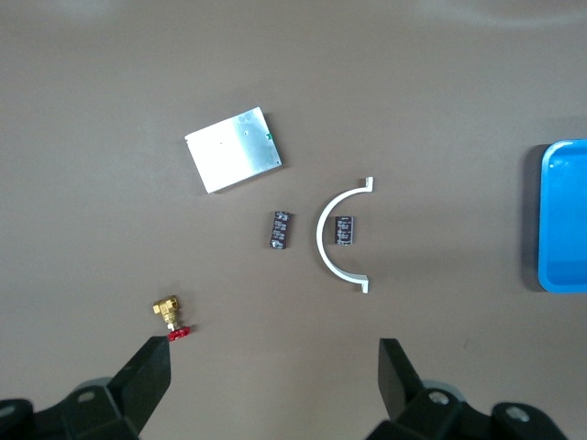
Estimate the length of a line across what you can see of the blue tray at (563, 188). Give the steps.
Physical size: about 26.1 cm
Edge pixels: (562, 140), (562, 292)
Apparent size = 292 - 140 = 152 px
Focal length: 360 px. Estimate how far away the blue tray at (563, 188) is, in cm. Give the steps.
Distance from the camera = focal length * physical size / apparent size = 360 * 26.1 / 152 = 61.8 cm
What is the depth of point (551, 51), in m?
0.603
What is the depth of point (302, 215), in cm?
62.5
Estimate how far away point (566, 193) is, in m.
0.627
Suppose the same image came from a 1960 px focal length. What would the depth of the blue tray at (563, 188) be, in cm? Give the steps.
Distance from the camera = focal length * physical size / apparent size = 1960 * 26.1 / 152 = 336.6 cm
